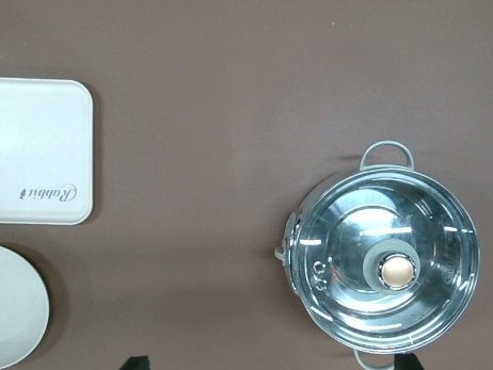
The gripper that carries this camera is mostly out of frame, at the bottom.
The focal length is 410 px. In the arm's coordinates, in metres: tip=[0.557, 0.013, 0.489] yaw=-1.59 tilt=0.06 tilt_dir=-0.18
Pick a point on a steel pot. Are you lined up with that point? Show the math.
Steel pot: at (379, 253)
Going straight down, the gripper lands at: (286, 239)
Gap right in the image: about 0.110 m
Gap up in the image: about -0.009 m
Image right, in the arm's axes = (cos(yaw), sin(yaw)) = (cos(-1.59), sin(-1.59)) = (-0.019, -1.000)
Image up, in the arm's axes = (-sin(yaw), cos(yaw)) = (1.000, -0.019)
Move = gap right * image right + gap up * image up = 0.110 * (-0.019, -1.000) + (-0.009) * (1.000, -0.019) = (-0.011, -0.110) m
Target = tip + move = (0.557, 0.013) + (-0.011, -0.110) = (0.546, -0.097) m
Distance to move = sqrt((-0.011)^2 + (-0.110)^2) = 0.111 m
Lined up (within 0.02 m)? 0.111 >= 0.02, so no
